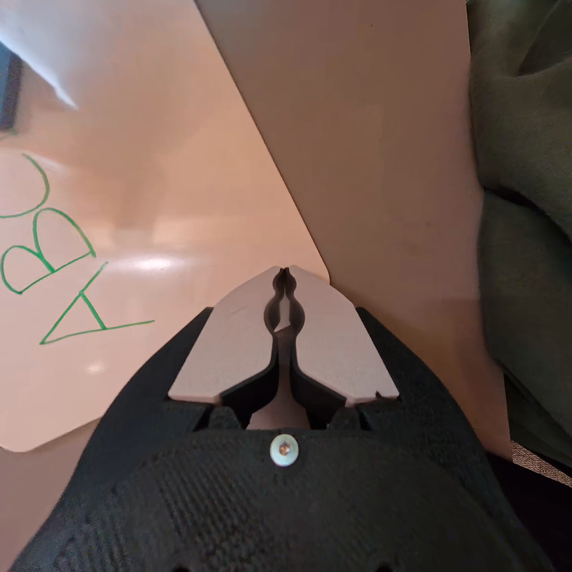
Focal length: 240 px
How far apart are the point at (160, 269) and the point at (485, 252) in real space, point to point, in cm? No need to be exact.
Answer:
20 centimetres.
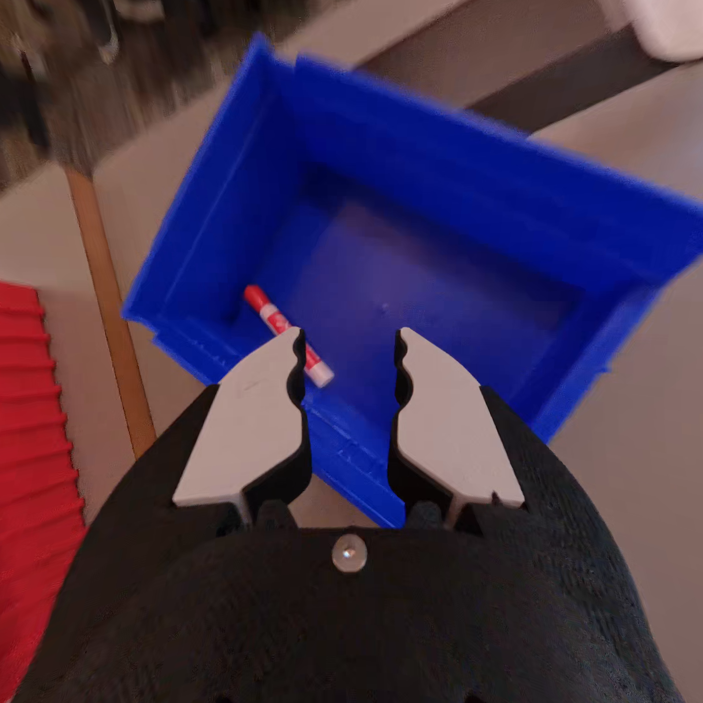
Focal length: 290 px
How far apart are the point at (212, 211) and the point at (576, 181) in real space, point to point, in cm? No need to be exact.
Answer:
24 centimetres.
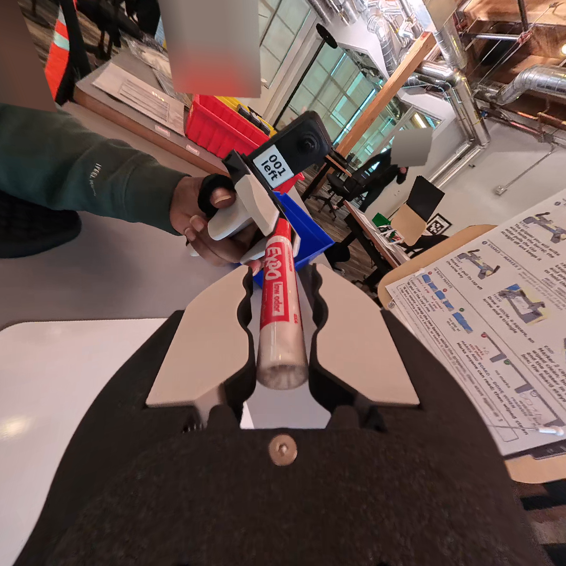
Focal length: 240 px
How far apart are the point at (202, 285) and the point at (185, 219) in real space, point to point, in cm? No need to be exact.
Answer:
18 centimetres.
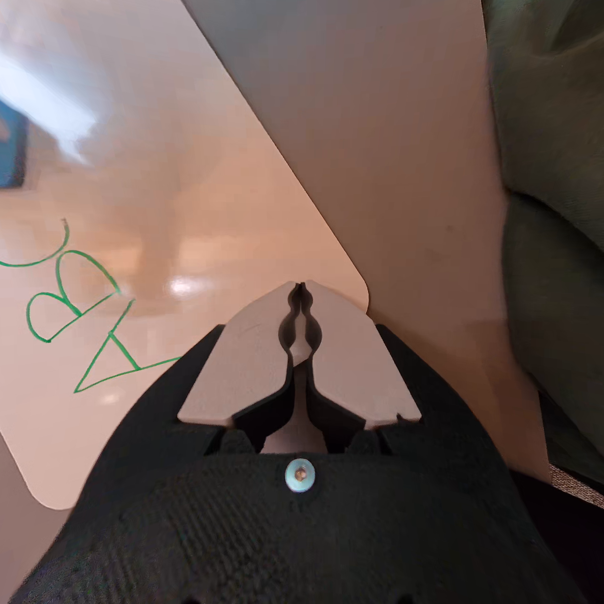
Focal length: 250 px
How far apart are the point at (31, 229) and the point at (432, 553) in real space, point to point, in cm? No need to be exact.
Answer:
24 centimetres.
